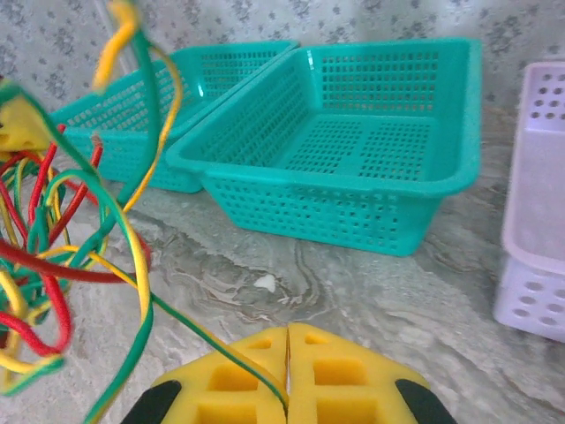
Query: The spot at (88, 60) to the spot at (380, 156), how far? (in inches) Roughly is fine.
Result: approx. 25 inches
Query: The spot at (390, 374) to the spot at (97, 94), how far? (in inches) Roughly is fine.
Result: approx. 22 inches
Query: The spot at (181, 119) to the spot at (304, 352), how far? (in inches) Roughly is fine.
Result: approx. 26 inches
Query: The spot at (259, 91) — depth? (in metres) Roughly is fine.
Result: approx. 0.44 metres
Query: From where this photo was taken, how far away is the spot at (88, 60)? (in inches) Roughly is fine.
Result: approx. 28 inches
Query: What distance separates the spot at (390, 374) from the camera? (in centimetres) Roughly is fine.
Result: approx. 7 centimetres
